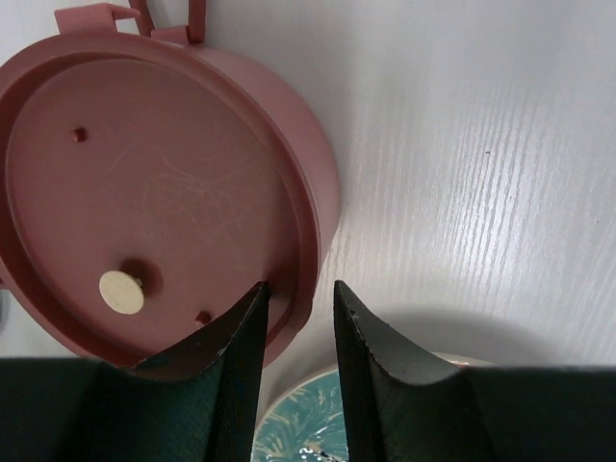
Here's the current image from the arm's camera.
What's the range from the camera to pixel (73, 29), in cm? 12.2 centimetres.
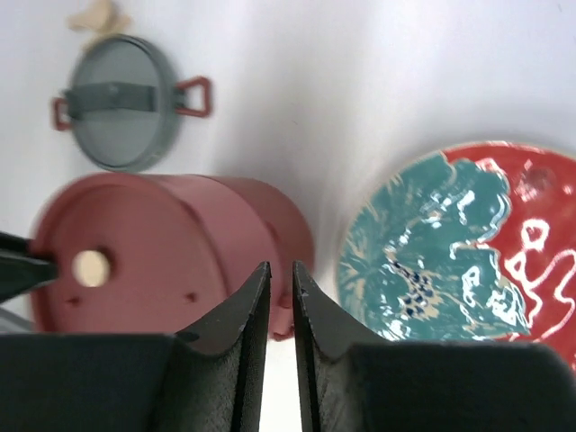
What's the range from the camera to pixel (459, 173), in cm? 25.6 centimetres.
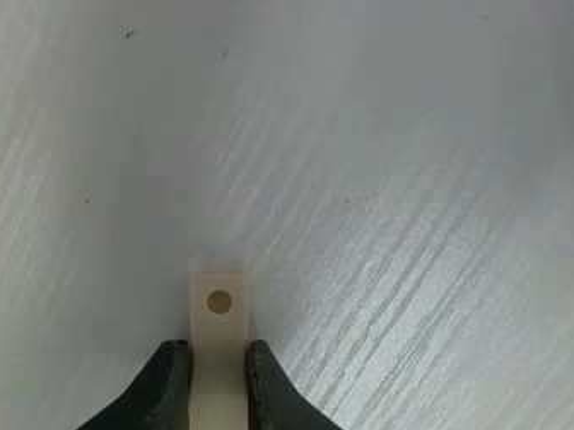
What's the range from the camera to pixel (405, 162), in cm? 13.9 centimetres.
